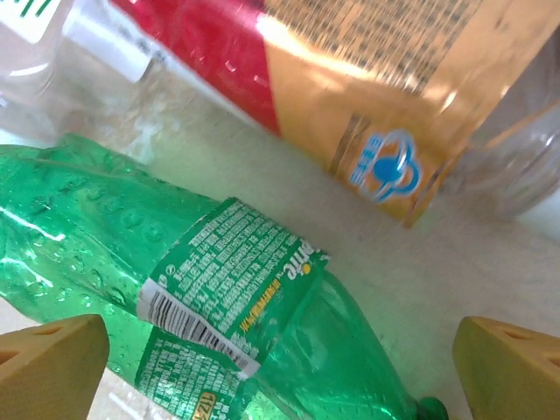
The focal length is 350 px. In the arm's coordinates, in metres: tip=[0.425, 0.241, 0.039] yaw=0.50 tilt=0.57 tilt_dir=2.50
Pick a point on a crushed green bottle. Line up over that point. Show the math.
Crushed green bottle: at (219, 290)
Where the gripper would land: (280, 332)
Error right in the image ≈ -0.007 m
Error up in the image ≈ 0.015 m
Image right, in the arm's axes = (cos(yaw), sin(yaw)) = (cos(0.50), sin(0.50)) = (0.878, 0.479)
Image up, in the arm's axes = (-sin(yaw), cos(yaw)) = (-0.479, 0.878)
Move = error right × image right + error up × image up = -0.007 × (0.878, 0.479) + 0.015 × (-0.479, 0.878) = (-0.013, 0.010) m
Target = tip + move = (0.425, 0.241) + (-0.013, 0.010) = (0.412, 0.251) m
Distance to move = √((-0.013)² + 0.010²) = 0.016 m
Lined up before moving (within 0.02 m)? 0.016 < 0.02, so yes
